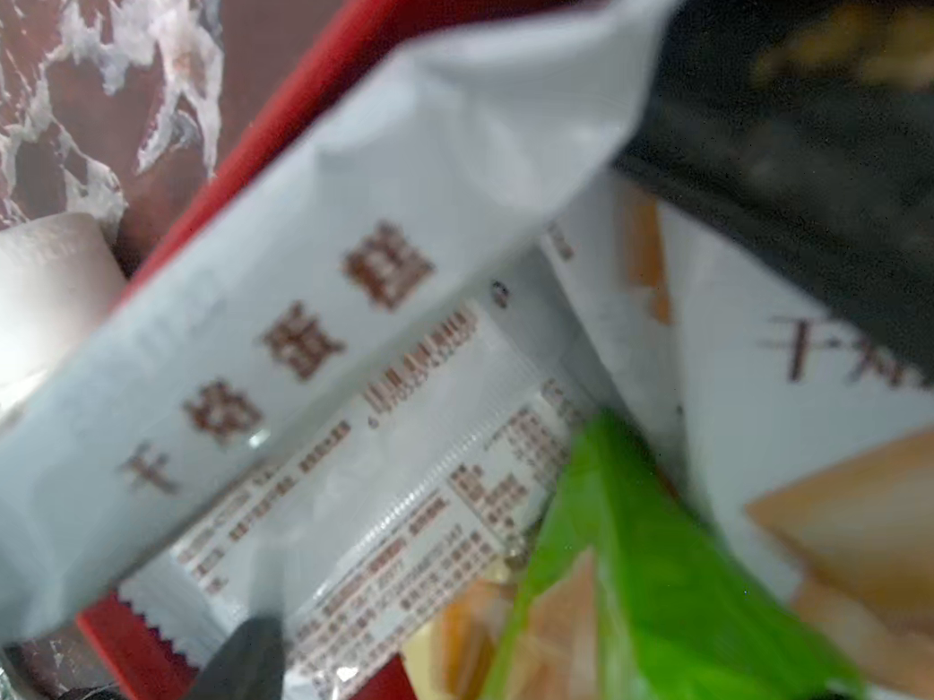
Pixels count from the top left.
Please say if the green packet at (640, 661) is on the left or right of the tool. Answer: Right
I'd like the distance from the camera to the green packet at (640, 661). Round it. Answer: 2 inches
